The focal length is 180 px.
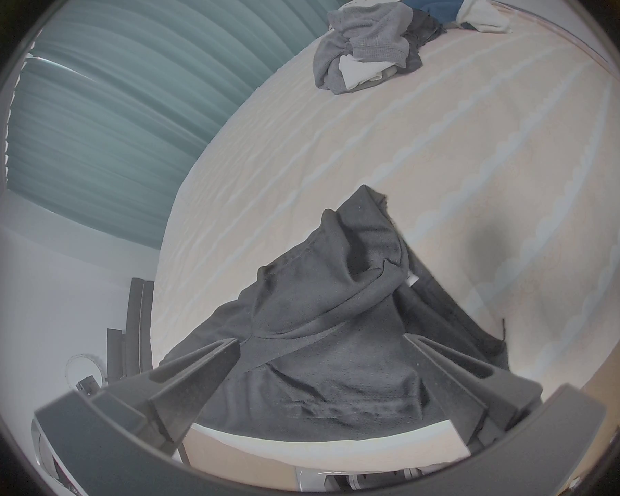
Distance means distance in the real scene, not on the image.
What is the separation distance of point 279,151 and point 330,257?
0.268 meters

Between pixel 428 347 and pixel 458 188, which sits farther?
pixel 458 188

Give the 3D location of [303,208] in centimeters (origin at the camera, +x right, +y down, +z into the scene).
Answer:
(-0.8, -5.2, 23.4)

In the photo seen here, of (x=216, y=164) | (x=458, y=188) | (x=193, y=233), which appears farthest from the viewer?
(x=216, y=164)

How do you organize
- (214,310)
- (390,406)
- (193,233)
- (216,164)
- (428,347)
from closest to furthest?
(428,347), (390,406), (214,310), (193,233), (216,164)

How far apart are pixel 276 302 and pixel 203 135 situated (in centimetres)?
161.3

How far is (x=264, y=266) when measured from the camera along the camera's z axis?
232 mm

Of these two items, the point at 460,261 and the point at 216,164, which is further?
the point at 216,164

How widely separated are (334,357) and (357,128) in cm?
28.7

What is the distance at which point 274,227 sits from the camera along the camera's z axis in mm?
261

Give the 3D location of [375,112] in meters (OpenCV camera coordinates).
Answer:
(0.094, -0.200, 0.212)

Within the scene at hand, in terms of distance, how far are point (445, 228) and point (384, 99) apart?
0.224 meters

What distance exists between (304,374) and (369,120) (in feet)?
1.075

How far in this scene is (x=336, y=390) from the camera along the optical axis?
13.1 centimetres

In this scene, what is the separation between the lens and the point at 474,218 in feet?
0.376

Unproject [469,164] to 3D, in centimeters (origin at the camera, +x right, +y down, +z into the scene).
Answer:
(15.3, -8.2, 12.4)

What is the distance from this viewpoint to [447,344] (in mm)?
99

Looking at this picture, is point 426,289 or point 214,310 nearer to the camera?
point 426,289

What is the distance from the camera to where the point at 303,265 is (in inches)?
7.88

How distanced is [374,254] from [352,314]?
0.057 m

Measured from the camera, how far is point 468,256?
112mm

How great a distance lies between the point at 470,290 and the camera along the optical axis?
0.343ft

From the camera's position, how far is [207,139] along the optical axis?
1215mm
